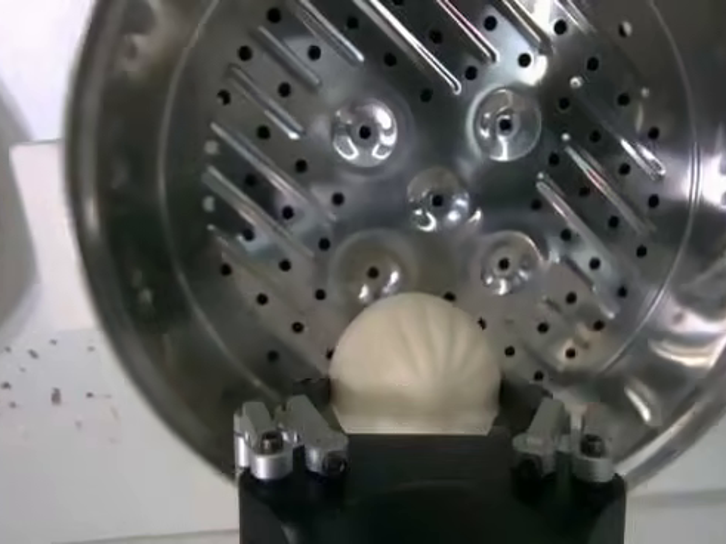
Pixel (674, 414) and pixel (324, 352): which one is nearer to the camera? pixel (674, 414)
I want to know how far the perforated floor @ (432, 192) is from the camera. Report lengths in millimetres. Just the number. 254
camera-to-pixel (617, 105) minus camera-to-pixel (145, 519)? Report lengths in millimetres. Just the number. -229
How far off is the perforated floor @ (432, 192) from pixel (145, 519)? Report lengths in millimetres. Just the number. 430
